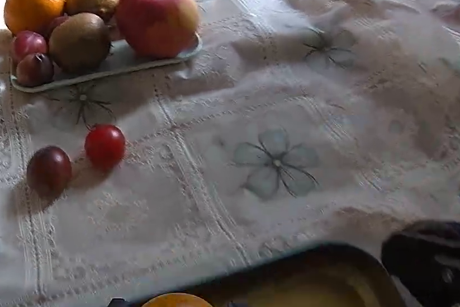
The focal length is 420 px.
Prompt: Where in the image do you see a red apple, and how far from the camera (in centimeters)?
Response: <158, 16>, 34.0 centimeters

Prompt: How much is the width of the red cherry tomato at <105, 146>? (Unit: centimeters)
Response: 3.5 centimeters

